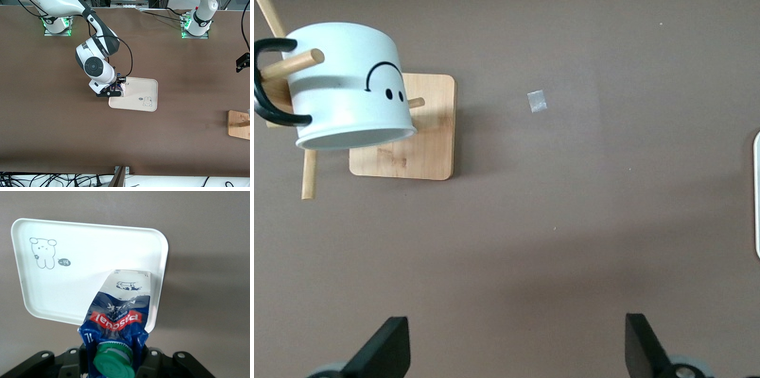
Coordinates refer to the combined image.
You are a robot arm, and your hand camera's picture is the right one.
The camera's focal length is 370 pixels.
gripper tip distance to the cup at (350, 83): 23.0 centimeters.
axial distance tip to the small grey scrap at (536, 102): 40.9 centimeters.
